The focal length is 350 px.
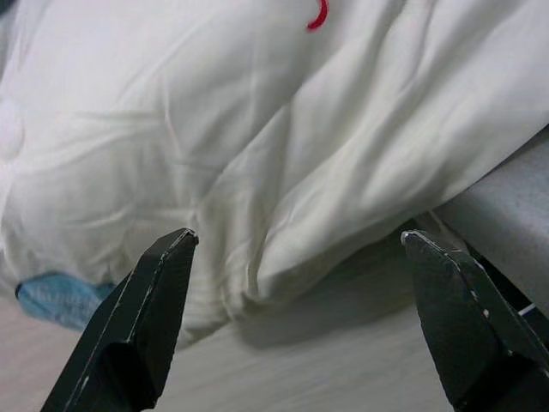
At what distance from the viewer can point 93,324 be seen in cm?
6.9

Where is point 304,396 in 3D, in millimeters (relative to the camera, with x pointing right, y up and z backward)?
(38, -275, -500)

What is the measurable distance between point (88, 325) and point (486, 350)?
0.262 ft

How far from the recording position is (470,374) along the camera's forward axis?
0.245ft

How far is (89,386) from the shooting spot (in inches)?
2.39

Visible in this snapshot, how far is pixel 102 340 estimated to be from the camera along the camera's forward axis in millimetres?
66

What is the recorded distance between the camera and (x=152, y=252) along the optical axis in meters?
0.088

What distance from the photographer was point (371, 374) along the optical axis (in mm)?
486

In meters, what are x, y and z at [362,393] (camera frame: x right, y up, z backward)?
(0.117, -0.261, -0.481)

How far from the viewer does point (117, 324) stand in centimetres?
6.9

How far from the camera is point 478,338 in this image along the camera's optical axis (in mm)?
72

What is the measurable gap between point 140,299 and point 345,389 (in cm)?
49.5

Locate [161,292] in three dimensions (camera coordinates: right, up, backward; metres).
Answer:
(-0.027, -0.020, -0.080)

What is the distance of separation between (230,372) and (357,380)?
0.629ft

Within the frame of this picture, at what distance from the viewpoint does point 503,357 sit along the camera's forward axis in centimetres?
6.5

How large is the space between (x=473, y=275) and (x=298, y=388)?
495 millimetres
